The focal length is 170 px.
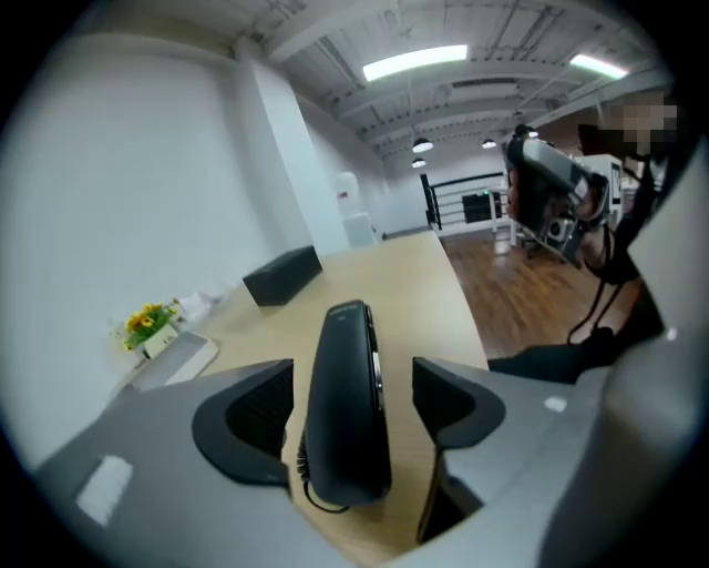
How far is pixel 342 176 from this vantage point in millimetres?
1466

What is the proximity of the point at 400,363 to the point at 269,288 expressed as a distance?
33.7 cm

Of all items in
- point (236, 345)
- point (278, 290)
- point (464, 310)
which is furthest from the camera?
point (278, 290)

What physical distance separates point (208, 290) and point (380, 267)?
81.3cm

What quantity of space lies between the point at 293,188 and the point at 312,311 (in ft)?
3.048

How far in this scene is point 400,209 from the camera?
4688 millimetres

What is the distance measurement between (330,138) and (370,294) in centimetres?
256.6

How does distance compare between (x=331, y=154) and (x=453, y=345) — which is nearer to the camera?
(x=453, y=345)

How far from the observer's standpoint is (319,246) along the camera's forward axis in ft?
3.680

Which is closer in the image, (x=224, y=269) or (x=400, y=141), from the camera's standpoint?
(x=224, y=269)

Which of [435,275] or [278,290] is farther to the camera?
[278,290]

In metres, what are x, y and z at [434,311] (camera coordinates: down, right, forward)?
(0.041, 0.110, 0.214)

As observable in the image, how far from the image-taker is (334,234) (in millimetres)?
1295

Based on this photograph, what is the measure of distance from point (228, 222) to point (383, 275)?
0.918 meters

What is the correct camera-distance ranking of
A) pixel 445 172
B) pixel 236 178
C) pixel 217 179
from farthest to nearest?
pixel 445 172, pixel 236 178, pixel 217 179

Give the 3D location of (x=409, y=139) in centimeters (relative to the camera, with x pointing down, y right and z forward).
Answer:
(-400.3, 153.9, 374.5)

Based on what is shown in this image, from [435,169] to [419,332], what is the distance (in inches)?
211.99

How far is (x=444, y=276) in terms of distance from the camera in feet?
0.926

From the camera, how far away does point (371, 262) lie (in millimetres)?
462

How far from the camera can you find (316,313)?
0.304 m

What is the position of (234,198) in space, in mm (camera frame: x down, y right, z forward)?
(-487, -703, 794)

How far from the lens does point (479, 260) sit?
1831 millimetres

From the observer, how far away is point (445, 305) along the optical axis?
216 mm
